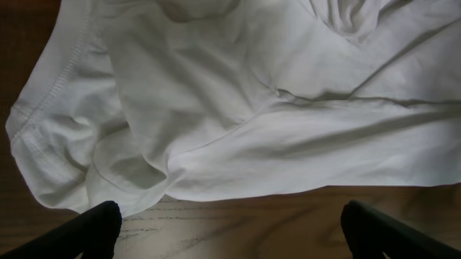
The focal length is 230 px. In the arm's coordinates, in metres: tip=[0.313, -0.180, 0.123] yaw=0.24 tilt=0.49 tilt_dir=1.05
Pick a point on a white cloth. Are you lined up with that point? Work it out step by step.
White cloth: pixel (204, 100)
Spot straight below the gripper: (185, 154)
Offset right in the picture ≈ 0.019 m
Offset up in the picture ≈ 0.048 m
Picture right, in the arm's axes = (cos(yaw), sin(yaw)) = (cos(0.24), sin(0.24)) = (0.971, 0.238)
Picture up, in the arm's axes = (-sin(yaw), cos(yaw)) = (-0.238, 0.971)
Move = offset right × picture right + offset up × picture up = 0.019 × (0.971, 0.238) + 0.048 × (-0.238, 0.971) = (0.007, 0.051) m
New position = tip + move = (0.313, -0.180) + (0.007, 0.051) = (0.320, -0.129) m
Distance to move = √(0.007² + 0.051²) = 0.051 m
Lined up (within 0.02 m)? 0.051 ≥ 0.02, so no
